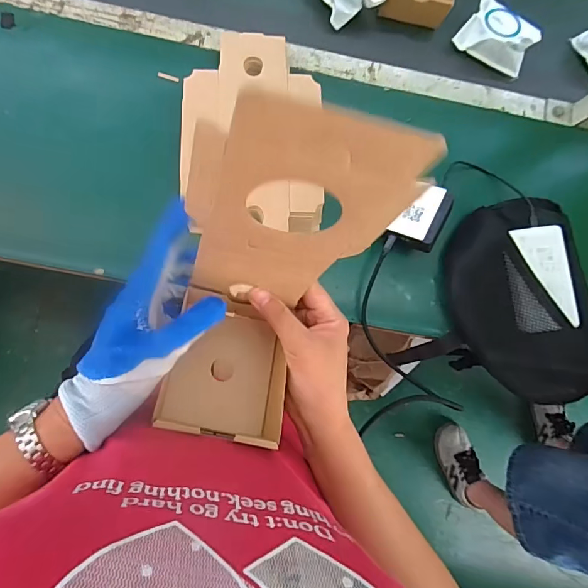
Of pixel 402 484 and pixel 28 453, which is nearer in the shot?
pixel 28 453

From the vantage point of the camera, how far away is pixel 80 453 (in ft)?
0.968

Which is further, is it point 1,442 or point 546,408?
point 546,408

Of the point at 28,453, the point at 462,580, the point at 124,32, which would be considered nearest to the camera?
the point at 28,453

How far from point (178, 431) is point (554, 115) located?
0.712 metres

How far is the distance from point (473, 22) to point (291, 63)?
28.8 cm

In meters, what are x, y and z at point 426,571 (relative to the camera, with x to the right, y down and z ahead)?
(0.095, 0.204, 0.335)

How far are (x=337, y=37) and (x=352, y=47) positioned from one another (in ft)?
0.104

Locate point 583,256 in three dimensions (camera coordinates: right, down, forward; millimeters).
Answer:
(489, -70, 757)

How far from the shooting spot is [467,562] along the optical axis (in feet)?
4.408

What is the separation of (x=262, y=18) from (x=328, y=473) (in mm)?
608

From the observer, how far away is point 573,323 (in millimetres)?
571

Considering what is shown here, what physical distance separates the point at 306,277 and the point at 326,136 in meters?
0.152

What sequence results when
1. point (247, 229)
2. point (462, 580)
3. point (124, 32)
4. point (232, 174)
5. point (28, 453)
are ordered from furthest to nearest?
point (462, 580), point (124, 32), point (28, 453), point (247, 229), point (232, 174)

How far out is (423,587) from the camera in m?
0.326

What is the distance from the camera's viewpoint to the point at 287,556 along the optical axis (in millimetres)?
223

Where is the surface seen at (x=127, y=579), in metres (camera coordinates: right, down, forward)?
(-0.075, 0.124, 0.185)

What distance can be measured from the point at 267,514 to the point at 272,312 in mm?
141

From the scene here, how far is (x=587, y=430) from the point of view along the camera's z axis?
1220mm

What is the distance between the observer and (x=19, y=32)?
519 mm

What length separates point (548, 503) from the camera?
983 millimetres

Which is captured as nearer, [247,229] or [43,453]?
[247,229]

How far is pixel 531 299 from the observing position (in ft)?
1.900
